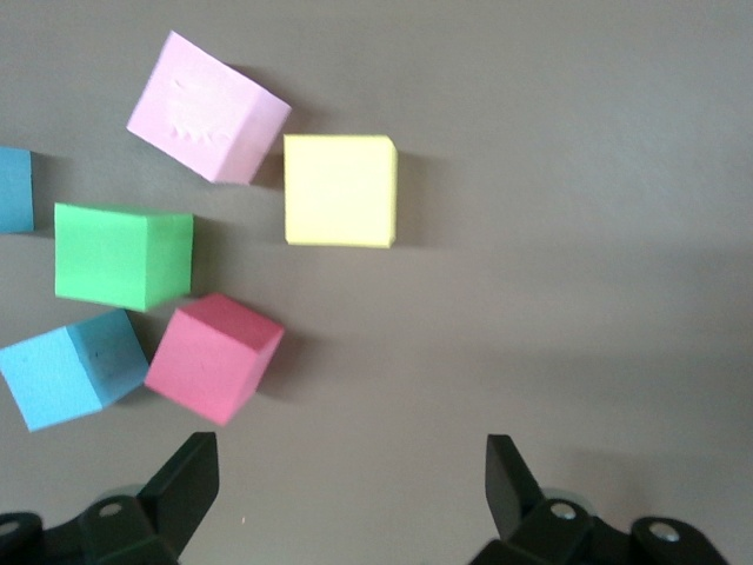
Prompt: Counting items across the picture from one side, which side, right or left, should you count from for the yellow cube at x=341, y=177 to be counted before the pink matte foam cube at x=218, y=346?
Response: right

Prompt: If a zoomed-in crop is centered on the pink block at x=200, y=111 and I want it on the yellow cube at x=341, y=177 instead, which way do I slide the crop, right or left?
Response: right

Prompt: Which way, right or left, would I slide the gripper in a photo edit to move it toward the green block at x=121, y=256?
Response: left

